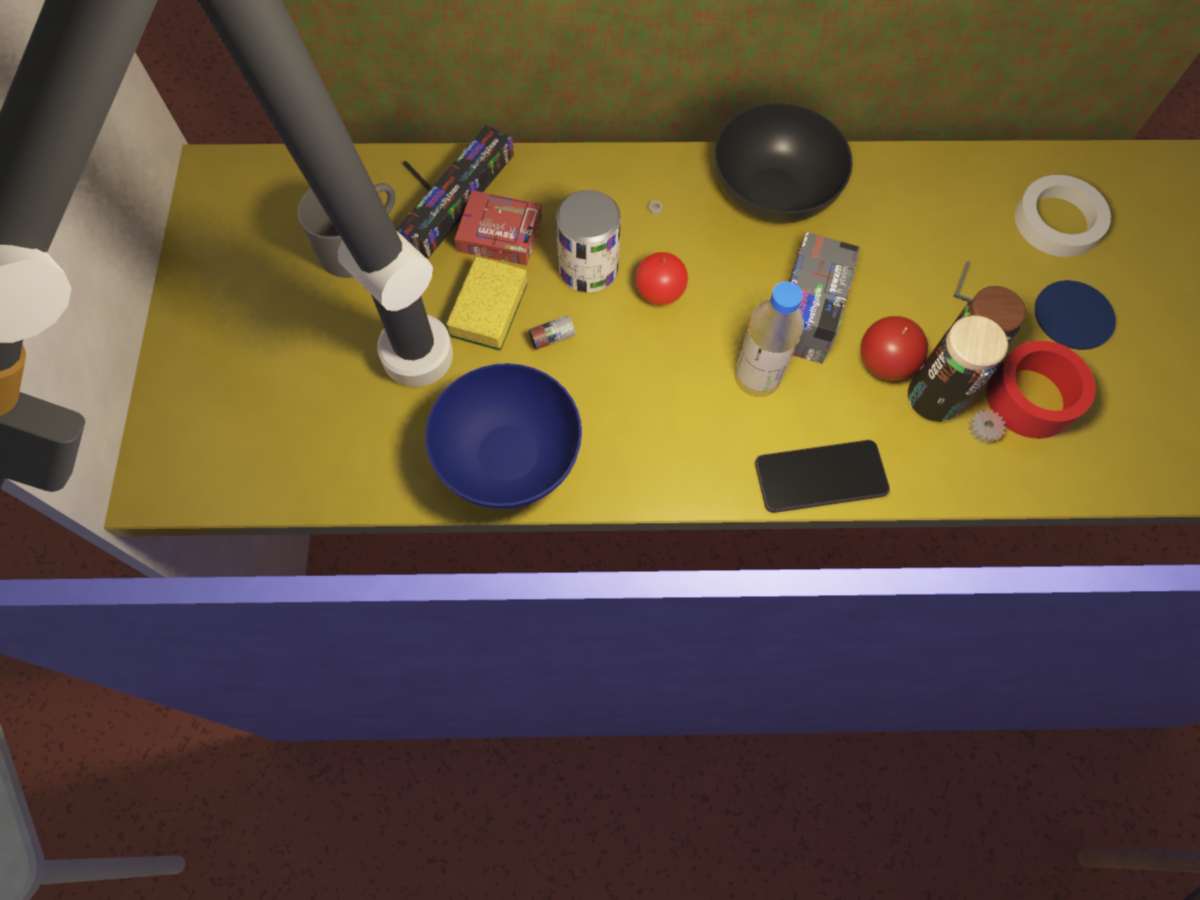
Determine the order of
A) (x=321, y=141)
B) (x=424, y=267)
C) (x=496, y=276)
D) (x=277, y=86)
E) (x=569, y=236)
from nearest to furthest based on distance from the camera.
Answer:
(x=277, y=86) → (x=321, y=141) → (x=424, y=267) → (x=569, y=236) → (x=496, y=276)

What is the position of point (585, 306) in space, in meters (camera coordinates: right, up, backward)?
(-0.018, 0.176, -1.121)

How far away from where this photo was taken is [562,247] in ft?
3.49

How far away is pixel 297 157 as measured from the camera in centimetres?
72.1

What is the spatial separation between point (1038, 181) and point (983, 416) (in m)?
0.35

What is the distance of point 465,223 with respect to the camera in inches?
44.59

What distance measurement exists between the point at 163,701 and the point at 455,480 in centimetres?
50.5

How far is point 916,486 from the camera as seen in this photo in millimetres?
1033

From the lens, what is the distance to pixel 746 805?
157.3 cm

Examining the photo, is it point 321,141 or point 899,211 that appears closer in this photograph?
point 321,141

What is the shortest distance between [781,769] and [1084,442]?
2.687 ft

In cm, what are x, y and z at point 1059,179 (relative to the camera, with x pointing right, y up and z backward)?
(59.0, 34.7, -117.5)

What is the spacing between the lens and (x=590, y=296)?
112.6 cm

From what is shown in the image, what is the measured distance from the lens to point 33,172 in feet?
1.76

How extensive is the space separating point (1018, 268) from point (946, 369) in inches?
11.00

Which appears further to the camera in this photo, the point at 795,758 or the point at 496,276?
the point at 795,758

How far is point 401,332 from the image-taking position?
39.01 inches
